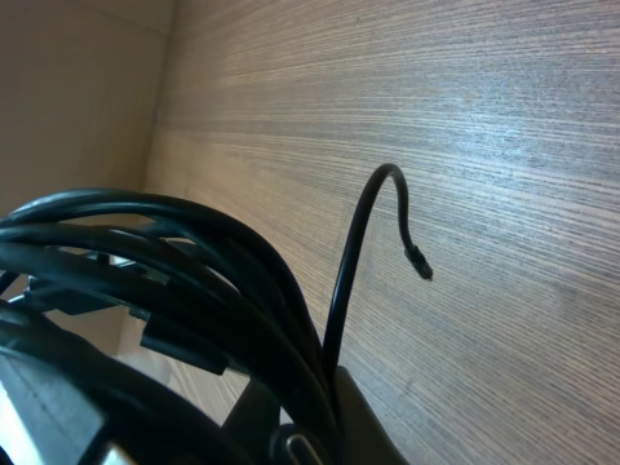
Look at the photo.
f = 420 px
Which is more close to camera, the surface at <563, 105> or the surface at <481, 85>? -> the surface at <563, 105>
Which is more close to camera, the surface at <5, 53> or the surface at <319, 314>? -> the surface at <319, 314>
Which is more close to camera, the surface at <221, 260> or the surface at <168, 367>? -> the surface at <221, 260>
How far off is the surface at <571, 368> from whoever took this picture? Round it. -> 19 centimetres
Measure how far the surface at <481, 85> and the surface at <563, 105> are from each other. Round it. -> 5 centimetres
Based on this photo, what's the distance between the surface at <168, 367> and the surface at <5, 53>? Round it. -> 57 centimetres
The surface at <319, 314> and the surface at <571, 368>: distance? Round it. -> 19 centimetres
